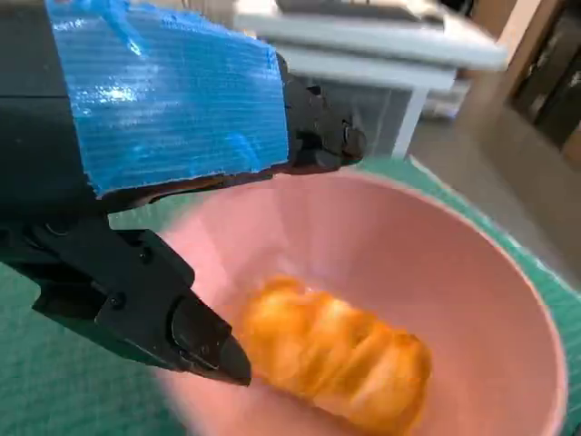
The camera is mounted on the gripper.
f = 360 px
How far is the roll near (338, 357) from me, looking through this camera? About 17.8 cm
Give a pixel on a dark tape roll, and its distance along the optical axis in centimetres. Not in the image
